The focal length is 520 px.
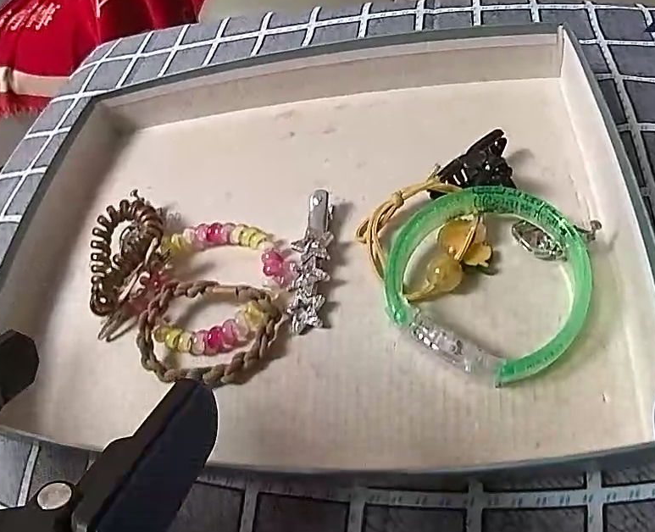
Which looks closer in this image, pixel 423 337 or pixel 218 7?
pixel 423 337

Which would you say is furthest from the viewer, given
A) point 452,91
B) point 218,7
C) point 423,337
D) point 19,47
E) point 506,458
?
point 19,47

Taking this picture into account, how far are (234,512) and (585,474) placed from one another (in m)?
0.122

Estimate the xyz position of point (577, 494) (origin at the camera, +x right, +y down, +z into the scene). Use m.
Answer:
(0.077, 0.076, 0.143)

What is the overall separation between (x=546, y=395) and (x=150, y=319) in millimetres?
158

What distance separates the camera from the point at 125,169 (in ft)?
0.978

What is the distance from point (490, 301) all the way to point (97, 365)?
6.89 inches

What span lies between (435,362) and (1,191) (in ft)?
1.102

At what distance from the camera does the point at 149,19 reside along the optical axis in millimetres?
788

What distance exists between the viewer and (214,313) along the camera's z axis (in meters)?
0.219

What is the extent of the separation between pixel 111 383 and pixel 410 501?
0.450 feet

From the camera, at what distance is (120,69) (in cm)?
38.8

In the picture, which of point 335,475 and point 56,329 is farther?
point 56,329

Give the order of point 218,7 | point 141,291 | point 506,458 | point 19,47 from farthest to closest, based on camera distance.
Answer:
1. point 19,47
2. point 218,7
3. point 141,291
4. point 506,458

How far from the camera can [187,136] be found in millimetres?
298

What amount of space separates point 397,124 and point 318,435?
15.8 cm

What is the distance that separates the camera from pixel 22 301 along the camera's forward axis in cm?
24.4

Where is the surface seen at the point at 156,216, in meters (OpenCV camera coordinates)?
(-0.083, -0.022, 0.241)

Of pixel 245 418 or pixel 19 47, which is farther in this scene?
pixel 19 47

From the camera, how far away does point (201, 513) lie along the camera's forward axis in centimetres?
17.6

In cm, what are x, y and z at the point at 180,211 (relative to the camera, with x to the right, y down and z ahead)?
(-7.6, -2.7, 26.1)

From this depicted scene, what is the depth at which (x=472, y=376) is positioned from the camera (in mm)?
171

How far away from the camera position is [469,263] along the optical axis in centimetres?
19.2
